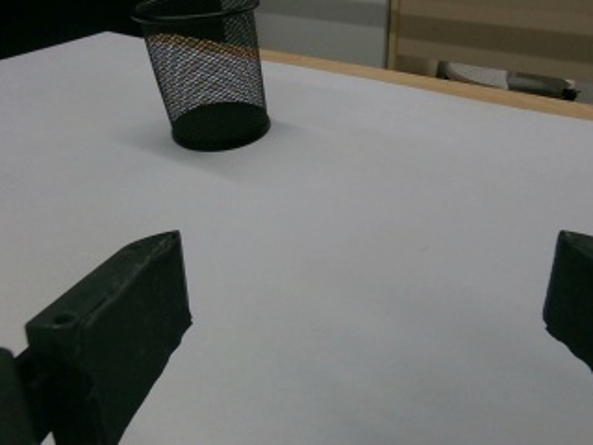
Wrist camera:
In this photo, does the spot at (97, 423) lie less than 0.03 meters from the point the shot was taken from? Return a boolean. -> False
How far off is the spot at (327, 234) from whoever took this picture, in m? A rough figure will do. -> Around 0.23 meters.
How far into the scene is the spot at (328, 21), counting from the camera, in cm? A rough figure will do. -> Around 147 centimeters.
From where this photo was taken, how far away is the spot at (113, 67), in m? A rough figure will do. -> Around 0.50 meters.
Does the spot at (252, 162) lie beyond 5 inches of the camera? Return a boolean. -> True
